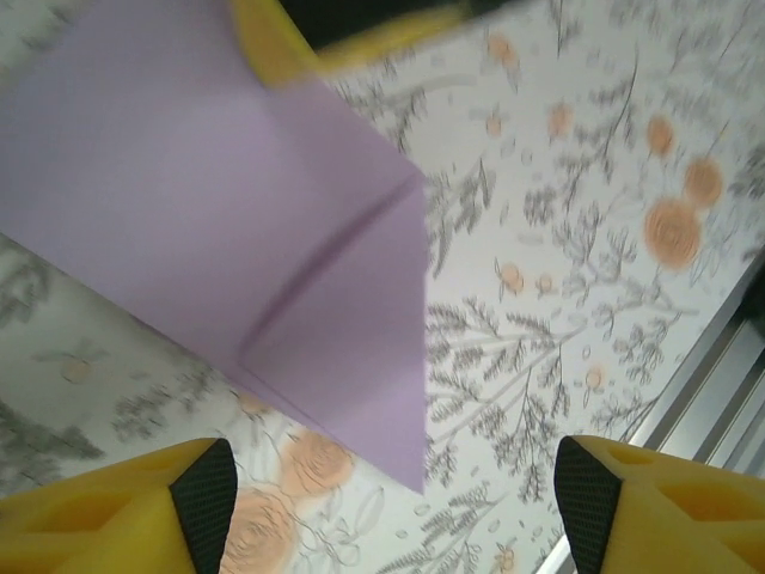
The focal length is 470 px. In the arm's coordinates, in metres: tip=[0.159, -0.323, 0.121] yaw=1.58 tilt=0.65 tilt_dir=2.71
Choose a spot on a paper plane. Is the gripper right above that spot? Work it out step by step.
Paper plane: at (240, 215)
Where the gripper would land: (316, 403)
Error right in the image ≈ -0.032 m
Error up in the image ≈ 0.076 m
Image right, in the arm's axes = (cos(yaw), sin(yaw)) = (cos(1.58), sin(1.58)) = (-0.009, 1.000)
Image up, in the arm's axes = (-sin(yaw), cos(yaw)) = (-1.000, -0.009)
Move = error right × image right + error up × image up = -0.032 × (-0.009, 1.000) + 0.076 × (-1.000, -0.009) = (-0.076, -0.033) m
Goal = tip + move = (0.159, -0.323) + (-0.076, -0.033) = (0.083, -0.356) m
Distance to move = √((-0.076)² + (-0.033)²) = 0.083 m
Lined up (within 0.02 m)? 0.083 ≥ 0.02, so no
